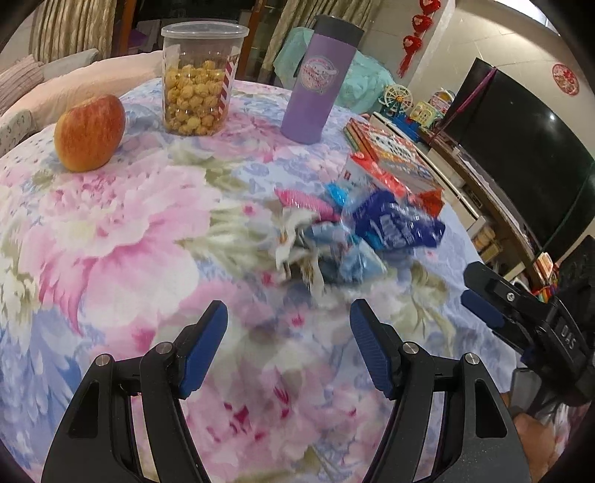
Which one is deeper in the image, the spot at (316,274) or the spot at (211,249)? Tell me briefly.
The spot at (211,249), I'd say.

Is the spot at (449,97) located more distant from the camera compared to the round floral-clothed table at (112,231)?
Yes.

Find the depth of the crumpled dark-blue snack wrapper at (397,223). Tell me briefly.
I'd say 0.169 m.

Find the real distance, not the image one, between the round floral-clothed table at (112,231) and the spot at (122,317). Tell me briefly.
Somewhere around 0.071 m.

Which is at a greater distance from the camera, the spot at (122,317) or the spot at (353,54)? Tell me briefly.
That would be the spot at (353,54).

Any idea how far the crumpled dark-blue snack wrapper at (397,223) is from the spot at (117,116)? Tell me briefly.
Around 0.289 m, point to point.

